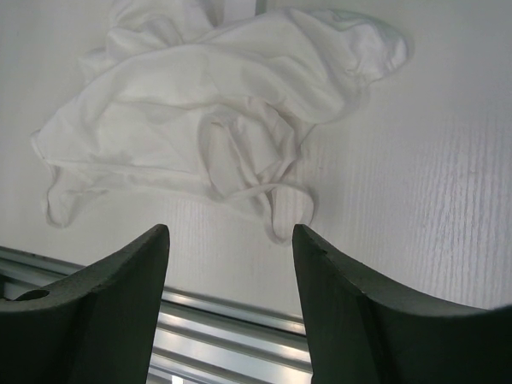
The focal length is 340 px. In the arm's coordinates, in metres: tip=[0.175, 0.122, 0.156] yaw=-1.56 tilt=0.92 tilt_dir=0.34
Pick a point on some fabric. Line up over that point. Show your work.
Fabric: pixel (197, 108)
Spot straight below the gripper: (300, 203)
Offset right in the image ≈ -0.087 m
Offset up in the image ≈ 0.083 m
Image right, in the arm's axes = (cos(yaw), sin(yaw)) = (cos(-1.56), sin(-1.56)) = (0.011, -1.000)
Image up, in the arm's axes = (-sin(yaw), cos(yaw)) = (1.000, 0.011)
Move = offset right * image right + offset up * image up = -0.087 * (0.011, -1.000) + 0.083 * (1.000, 0.011) = (0.082, 0.088) m
Target = tip + move = (0.175, 0.122) + (0.082, 0.088) = (0.257, 0.210) m
Length of the move = sqrt(0.082^2 + 0.088^2) = 0.120 m
Lined up before moving (within 0.02 m)? 0.120 >= 0.02, so no
